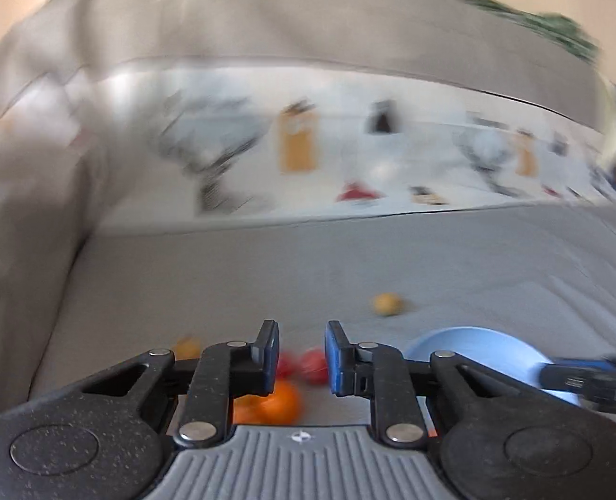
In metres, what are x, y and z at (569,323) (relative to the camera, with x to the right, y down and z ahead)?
(0.355, 0.101, 0.375)

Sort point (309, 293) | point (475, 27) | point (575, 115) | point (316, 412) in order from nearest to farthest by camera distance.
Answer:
point (316, 412), point (309, 293), point (475, 27), point (575, 115)

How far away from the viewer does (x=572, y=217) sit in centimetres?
67.2

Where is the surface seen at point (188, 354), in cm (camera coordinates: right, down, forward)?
(-9.8, 8.6, 27.1)

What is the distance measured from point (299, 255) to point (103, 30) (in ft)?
1.575

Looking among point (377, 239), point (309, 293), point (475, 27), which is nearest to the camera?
point (309, 293)

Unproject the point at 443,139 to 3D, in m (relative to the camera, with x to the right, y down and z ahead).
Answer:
(0.285, -0.231, 0.676)

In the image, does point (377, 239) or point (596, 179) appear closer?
point (377, 239)

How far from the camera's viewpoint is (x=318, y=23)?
528 mm

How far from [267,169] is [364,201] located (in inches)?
6.86

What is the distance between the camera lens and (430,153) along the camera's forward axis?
0.676 m

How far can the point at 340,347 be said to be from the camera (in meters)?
0.116

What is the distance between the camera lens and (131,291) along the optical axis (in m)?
0.351

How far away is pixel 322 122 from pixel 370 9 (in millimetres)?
250

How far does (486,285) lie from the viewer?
0.436 meters

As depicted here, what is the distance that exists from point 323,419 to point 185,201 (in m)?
0.393

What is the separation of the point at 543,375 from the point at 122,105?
616mm

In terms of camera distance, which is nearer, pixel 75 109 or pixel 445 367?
pixel 445 367

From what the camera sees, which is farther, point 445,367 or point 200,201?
point 200,201

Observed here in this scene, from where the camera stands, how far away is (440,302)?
40.3cm

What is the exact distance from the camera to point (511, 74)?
0.678 m

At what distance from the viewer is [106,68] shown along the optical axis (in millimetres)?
437

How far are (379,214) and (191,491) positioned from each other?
0.549 metres
